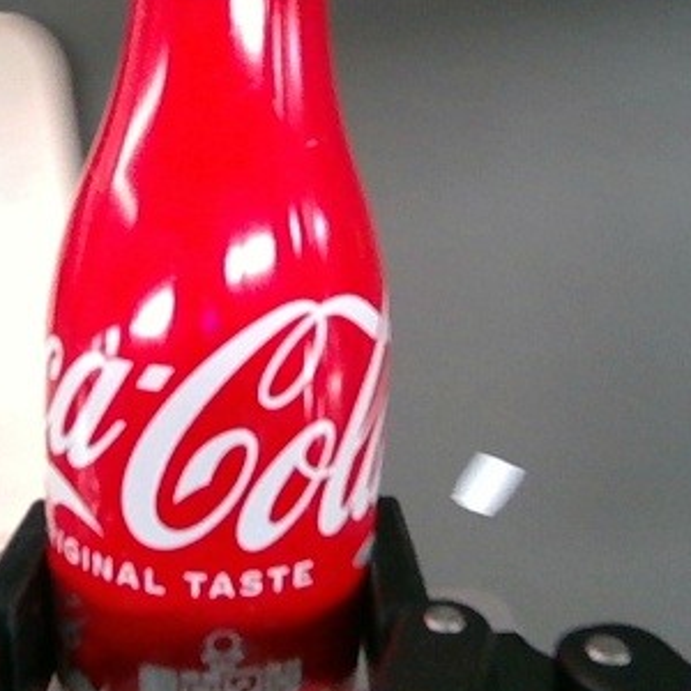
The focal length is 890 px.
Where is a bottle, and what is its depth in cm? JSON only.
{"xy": [219, 293], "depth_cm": 10.4}
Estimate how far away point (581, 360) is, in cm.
44.0
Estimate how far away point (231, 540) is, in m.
0.108
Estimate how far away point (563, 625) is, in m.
0.447
